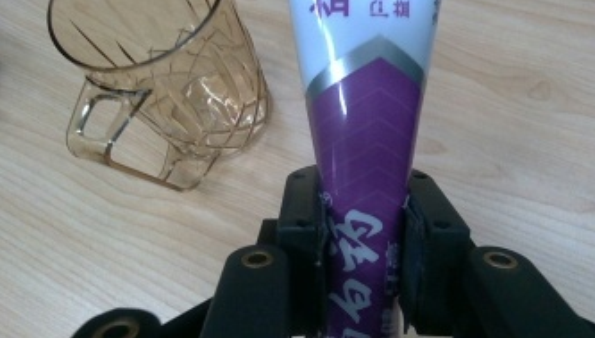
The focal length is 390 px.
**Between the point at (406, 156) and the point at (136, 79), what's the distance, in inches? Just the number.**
4.6

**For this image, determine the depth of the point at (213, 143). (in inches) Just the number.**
8.7

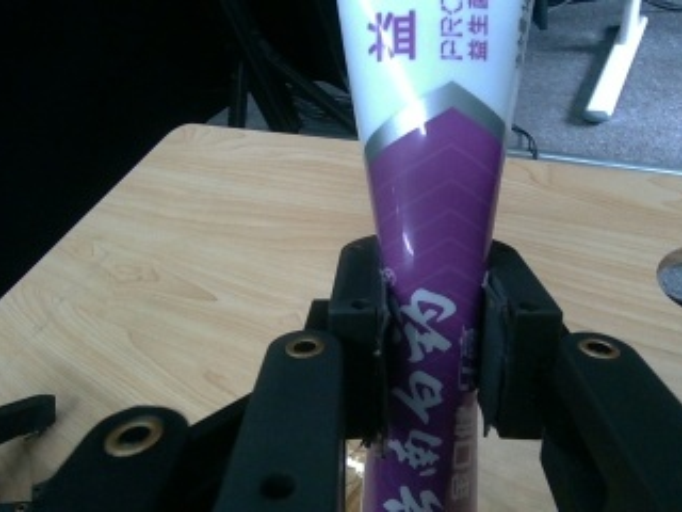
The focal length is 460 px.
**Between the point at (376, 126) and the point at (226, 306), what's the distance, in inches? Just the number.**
12.2

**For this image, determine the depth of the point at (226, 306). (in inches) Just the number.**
14.6

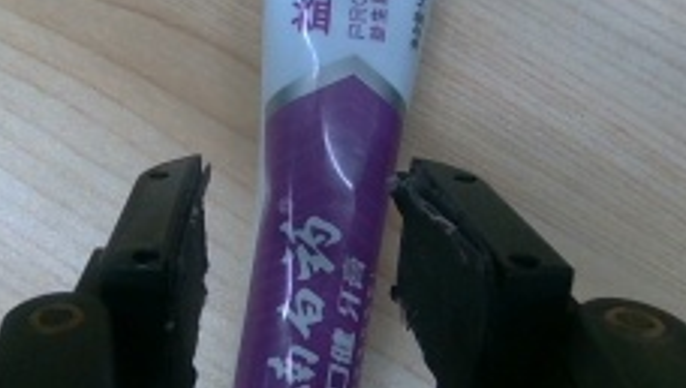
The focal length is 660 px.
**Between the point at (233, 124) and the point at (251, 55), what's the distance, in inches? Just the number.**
0.7

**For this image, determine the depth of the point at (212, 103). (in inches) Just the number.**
6.2

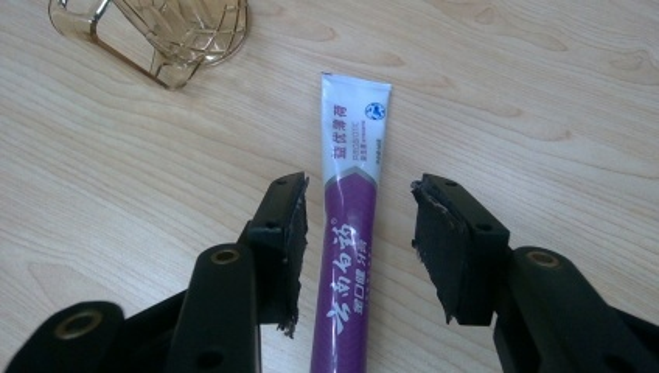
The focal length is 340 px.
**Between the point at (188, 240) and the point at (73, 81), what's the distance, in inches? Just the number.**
5.5

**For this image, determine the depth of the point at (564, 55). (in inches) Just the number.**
8.9

